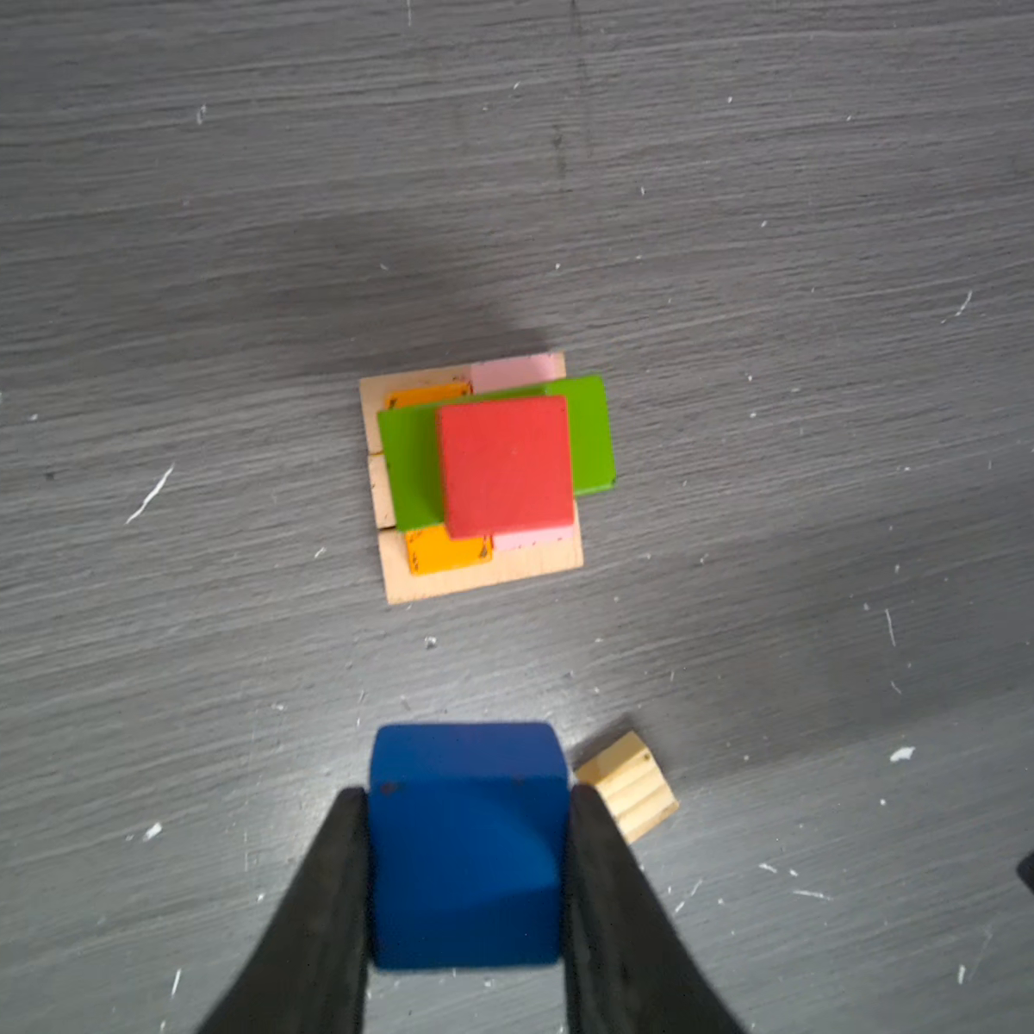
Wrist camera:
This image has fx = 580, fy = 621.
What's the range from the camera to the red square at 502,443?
approx. 135 millimeters

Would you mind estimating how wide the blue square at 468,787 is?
approx. 27 millimeters

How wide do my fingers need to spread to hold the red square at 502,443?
approx. 31 millimeters

